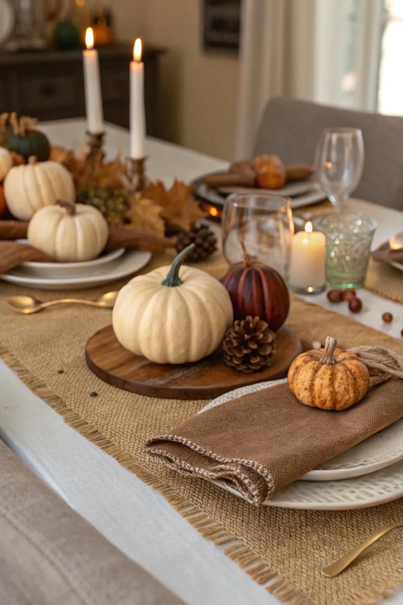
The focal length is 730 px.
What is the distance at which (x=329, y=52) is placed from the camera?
291 cm

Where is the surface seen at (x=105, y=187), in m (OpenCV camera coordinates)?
(-0.17, -0.20, 1.29)

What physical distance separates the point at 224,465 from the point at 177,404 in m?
0.19

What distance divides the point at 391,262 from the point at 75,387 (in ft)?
1.87

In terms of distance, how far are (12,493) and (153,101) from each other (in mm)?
3482

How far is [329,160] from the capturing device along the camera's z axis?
1.31m

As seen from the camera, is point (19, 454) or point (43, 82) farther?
point (43, 82)

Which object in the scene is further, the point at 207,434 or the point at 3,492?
the point at 207,434

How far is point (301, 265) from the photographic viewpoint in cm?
109

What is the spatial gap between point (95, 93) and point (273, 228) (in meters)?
0.58

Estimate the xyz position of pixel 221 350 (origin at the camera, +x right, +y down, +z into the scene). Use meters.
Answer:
(0.02, 0.06, 0.89)

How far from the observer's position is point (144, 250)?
1197mm

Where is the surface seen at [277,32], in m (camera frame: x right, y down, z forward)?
(0.31, -1.10, 2.97)

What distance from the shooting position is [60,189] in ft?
4.01

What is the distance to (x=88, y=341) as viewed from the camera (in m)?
0.90

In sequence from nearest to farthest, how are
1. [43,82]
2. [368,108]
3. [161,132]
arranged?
1. [368,108]
2. [43,82]
3. [161,132]

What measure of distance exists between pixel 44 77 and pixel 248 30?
3.23 feet

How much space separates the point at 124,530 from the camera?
0.60 meters

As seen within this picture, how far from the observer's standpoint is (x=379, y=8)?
2643 millimetres

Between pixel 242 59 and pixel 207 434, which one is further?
pixel 242 59

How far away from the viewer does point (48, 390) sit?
2.71 ft

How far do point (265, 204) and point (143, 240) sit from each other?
0.79ft

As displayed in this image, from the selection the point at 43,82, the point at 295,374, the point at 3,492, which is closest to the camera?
the point at 3,492
